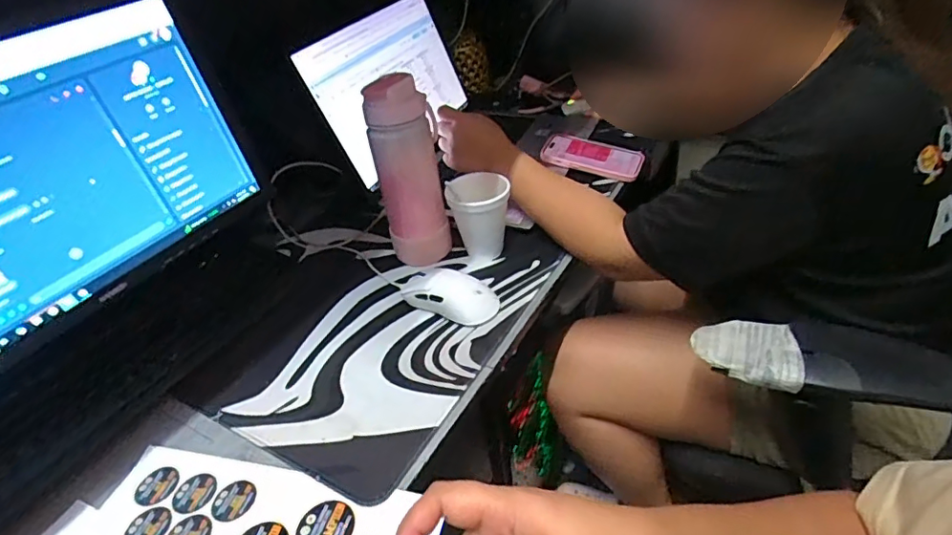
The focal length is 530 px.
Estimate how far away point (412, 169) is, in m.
0.618
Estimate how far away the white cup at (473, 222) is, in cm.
65.6
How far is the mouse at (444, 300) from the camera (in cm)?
60.0
